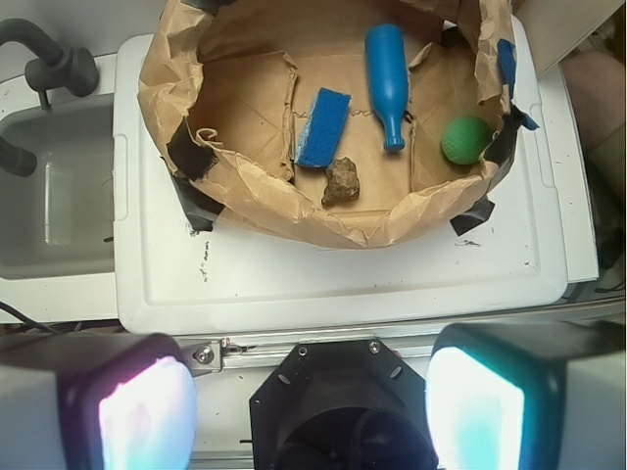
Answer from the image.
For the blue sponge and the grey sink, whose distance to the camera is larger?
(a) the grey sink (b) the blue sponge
(a) the grey sink
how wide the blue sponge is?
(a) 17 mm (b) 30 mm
(b) 30 mm
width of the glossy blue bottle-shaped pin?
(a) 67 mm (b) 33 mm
(b) 33 mm
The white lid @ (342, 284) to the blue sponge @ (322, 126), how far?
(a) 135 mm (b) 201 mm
(a) 135 mm
